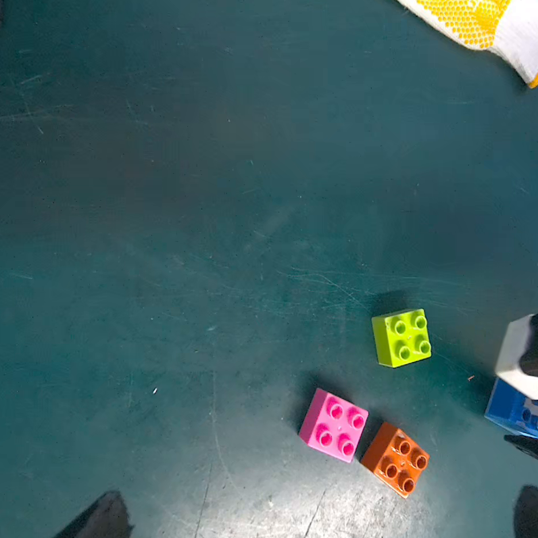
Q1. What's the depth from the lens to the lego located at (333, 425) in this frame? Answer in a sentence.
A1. Relative to the camera, the lego located at (333, 425) sits at a depth of 235 mm.

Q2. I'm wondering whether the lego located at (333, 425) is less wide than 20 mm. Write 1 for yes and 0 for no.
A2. 0

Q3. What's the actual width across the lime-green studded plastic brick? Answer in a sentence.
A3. The real width of the lime-green studded plastic brick is roughly 36 mm.

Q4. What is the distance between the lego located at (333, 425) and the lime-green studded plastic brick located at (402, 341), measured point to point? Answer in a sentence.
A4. Going straight from the lego located at (333, 425) to the lime-green studded plastic brick located at (402, 341) covers 67 mm.

